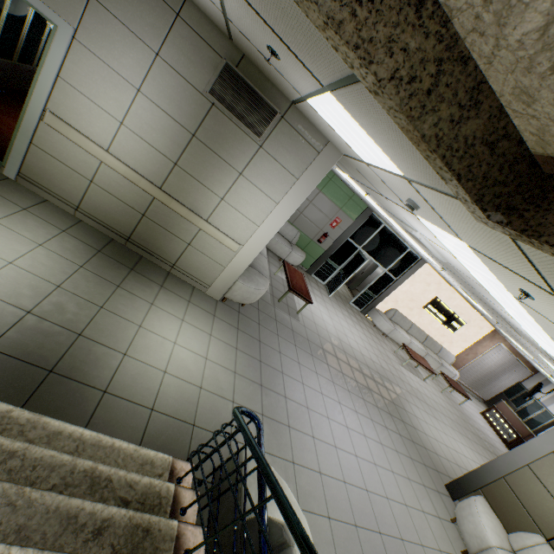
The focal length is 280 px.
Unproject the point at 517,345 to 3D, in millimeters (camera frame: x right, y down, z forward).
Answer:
(9241, 2647, 10656)

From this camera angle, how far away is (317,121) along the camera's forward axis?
11.4 ft

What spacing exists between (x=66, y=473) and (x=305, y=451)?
3.00m

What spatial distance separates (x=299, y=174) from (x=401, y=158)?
2.40m

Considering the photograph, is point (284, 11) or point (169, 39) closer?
point (284, 11)

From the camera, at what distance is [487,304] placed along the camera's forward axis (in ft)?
20.0

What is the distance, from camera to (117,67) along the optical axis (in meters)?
3.46

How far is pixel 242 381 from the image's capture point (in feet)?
13.5

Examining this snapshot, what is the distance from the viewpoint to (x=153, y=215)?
4.41m

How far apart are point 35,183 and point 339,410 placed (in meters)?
6.27

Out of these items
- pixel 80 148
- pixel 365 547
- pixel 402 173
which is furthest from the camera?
pixel 80 148

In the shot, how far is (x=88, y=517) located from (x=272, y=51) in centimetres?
351

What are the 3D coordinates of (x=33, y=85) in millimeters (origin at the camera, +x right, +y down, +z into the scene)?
(-3067, -2413, 3486)

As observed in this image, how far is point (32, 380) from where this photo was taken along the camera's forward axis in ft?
7.88

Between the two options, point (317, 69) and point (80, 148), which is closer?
point (317, 69)

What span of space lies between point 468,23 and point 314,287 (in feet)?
30.4

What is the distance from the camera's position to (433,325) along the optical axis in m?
12.8

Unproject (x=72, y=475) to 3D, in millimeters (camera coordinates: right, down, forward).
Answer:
(-1377, 1336, 1863)

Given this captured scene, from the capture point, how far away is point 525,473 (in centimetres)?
512

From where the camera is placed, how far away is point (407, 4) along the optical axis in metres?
0.99

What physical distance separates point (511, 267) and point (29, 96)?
223 inches

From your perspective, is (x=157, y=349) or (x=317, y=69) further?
(x=157, y=349)

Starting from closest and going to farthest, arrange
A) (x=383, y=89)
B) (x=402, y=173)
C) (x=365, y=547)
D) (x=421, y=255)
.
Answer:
(x=383, y=89) < (x=402, y=173) < (x=365, y=547) < (x=421, y=255)
